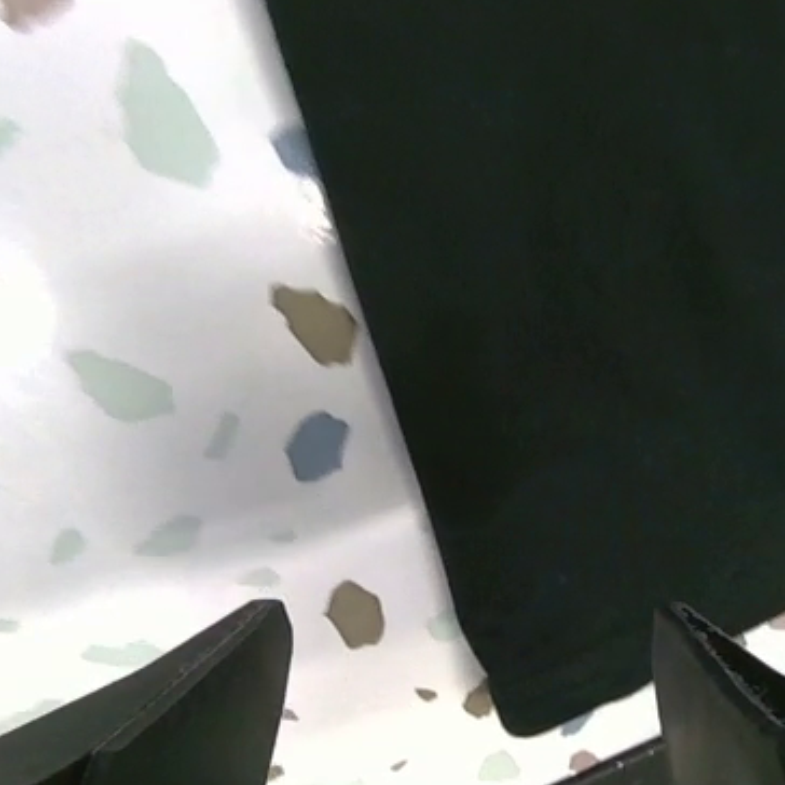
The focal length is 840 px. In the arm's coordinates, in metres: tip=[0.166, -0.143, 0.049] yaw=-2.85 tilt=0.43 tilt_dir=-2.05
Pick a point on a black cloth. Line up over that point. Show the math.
Black cloth: pixel (689, 221)
Going straight down, the gripper lands at: (416, 499)
Gap right in the picture ≈ 0.058 m
Gap up in the picture ≈ 0.056 m
Picture right, in the arm's axes = (cos(yaw), sin(yaw)) = (cos(-2.85), sin(-2.85)) = (-0.958, -0.287)
Picture up, in the arm's axes = (-sin(yaw), cos(yaw)) = (0.287, -0.958)
Move = gap right * picture right + gap up * picture up = 0.058 * (-0.958, -0.287) + 0.056 * (0.287, -0.958) = (-0.039, -0.070) m
Goal = tip + move = (0.166, -0.143) + (-0.039, -0.070) = (0.127, -0.213) m
Distance to move = sqrt((-0.039)^2 + (-0.070)^2) = 0.080 m
Already lined up (within 0.02 m)? 0.080 >= 0.02, so no
